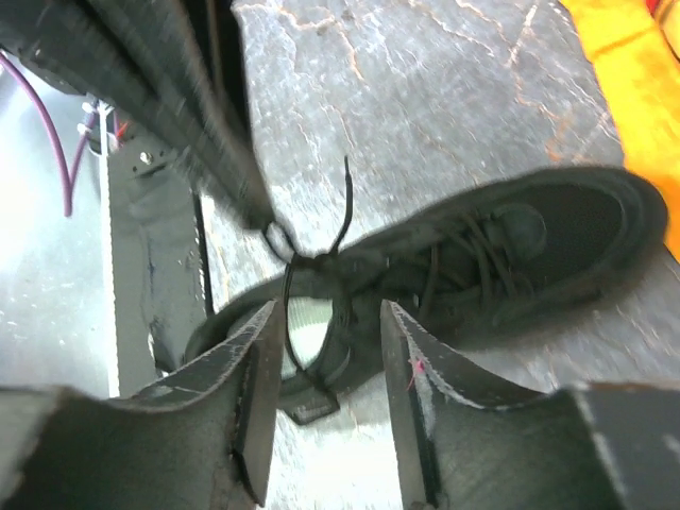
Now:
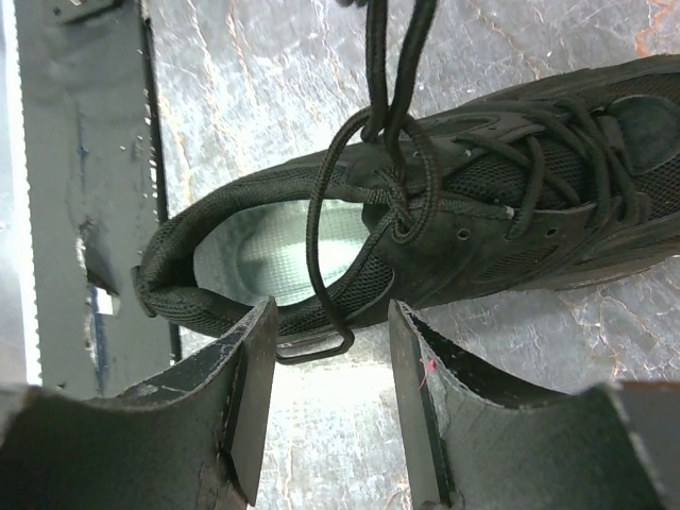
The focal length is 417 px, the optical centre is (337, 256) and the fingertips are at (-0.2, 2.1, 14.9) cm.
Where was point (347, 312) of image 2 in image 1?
[325, 377]
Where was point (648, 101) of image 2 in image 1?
[518, 209]
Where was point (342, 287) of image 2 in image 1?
[319, 360]
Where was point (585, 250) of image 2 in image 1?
[490, 318]
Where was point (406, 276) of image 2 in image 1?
[358, 350]
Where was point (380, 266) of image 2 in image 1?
[339, 344]
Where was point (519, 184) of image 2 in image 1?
[422, 281]
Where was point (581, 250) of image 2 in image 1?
[487, 318]
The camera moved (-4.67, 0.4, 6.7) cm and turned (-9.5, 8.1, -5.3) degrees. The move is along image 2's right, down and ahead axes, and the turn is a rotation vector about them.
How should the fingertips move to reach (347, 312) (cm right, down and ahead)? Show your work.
Match in image 1: (325, 377)
Lens distortion: small
With the camera's turn undone = (325, 377) rotated by (9.5, -8.1, 5.3) degrees = (259, 302)
Shift in x = 259 − 347 = -88 px
Pixels from centre = 259 − 337 = -78 px
Depth = (focal length × move right − pixels from centre × move ahead) ÷ shift = (417 × (-4.67) − (-78) × 6.7) ÷ (-88) = (-1947.39 − (-522.6)) ÷ (-88) = -1424.79 ÷ (-88) = 16.2 cm
Right of the camera = (x − centre x) × depth ÷ focal length = (347 − 337) × 16.2 ÷ 417 = 0.4 cm
Down from the camera = (y − centre y) × depth ÷ focal length = (312 − 256) × 16.2 ÷ 417 = 2.2 cm
Offset = (right, down, depth) − fingertips = (0.4, 2.2, 16.2) − (-0.2, 2.1, 14.9) = (0.6, 0.1, 1.3) cm
Between the fingers? maybe
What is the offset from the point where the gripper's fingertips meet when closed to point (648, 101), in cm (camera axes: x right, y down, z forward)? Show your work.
Match in image 1: (518, 209)
Lens distortion: small
With the camera's turn undone = (518, 209) rotated by (9.5, -8.1, 5.3) degrees = (462, 155)
Shift in x = 462 − 648 = -186 px
Pixels from centre = 462 − 337 = 125 px
Depth = (focal length × move right − pixels from centre × move ahead) ÷ shift = (417 × (-4.67) − 125 × 6.7) ÷ (-186) = (-1947.39 − 837.5) ÷ (-186) = -2784.89 ÷ (-186) = 15.0 cm
Right of the camera = (x − centre x) × depth ÷ focal length = (648 − 337) × 15.0 ÷ 417 = 11.2 cm
Down from the camera = (y − centre y) × depth ÷ focal length = (101 − 256) × 15.0 ÷ 417 = -5.6 cm
Offset = (right, down, depth) − fingertips = (11.2, -5.6, 15.0) − (-0.2, 2.1, 14.9) = (11.4, -7.7, 0.1) cm
Between the fingers? no
